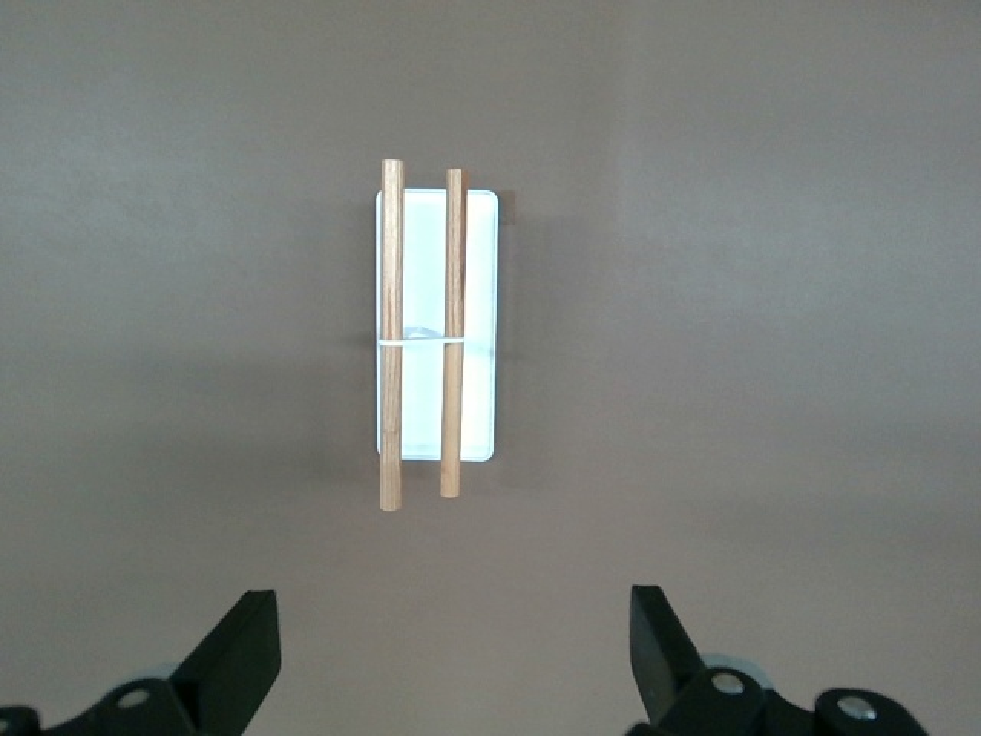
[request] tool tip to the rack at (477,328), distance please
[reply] 37.8 centimetres
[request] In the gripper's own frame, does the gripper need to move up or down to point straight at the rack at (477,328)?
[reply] up
